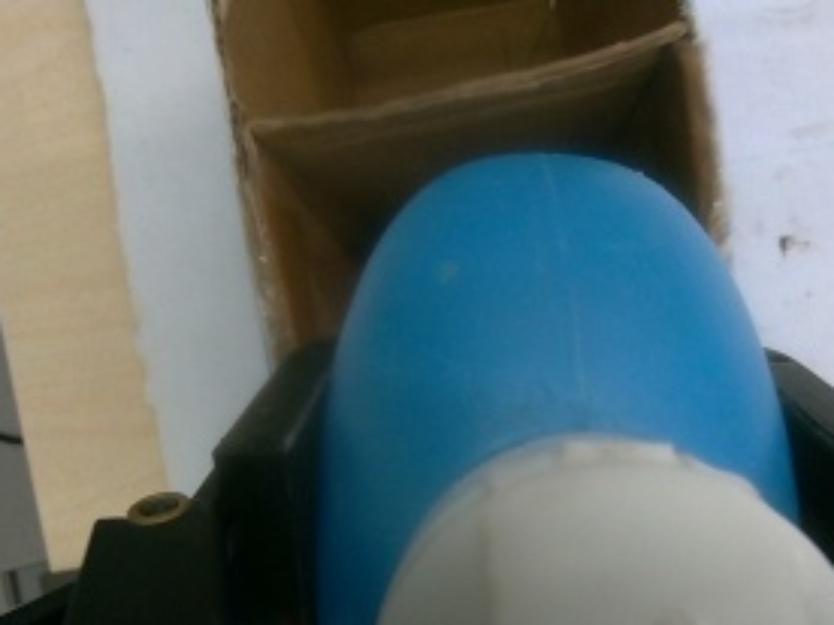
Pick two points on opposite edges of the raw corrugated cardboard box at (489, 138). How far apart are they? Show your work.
True size ≈ 9.8 cm
Endpoints: (244, 179), (706, 103)
Size in pixels = √((706 - 244)² + (179 - 103)²) = 468 px
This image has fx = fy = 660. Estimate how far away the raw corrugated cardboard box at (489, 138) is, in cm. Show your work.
Depth = focal length · true size / size in pixels = 660 · 9.8 / 468 = 13.8 cm
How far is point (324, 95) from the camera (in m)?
0.22
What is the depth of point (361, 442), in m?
0.08
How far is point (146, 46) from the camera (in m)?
0.31
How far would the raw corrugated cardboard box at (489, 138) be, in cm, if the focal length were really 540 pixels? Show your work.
Depth = focal length · true size / size in pixels = 540 · 9.8 / 468 = 11.3 cm
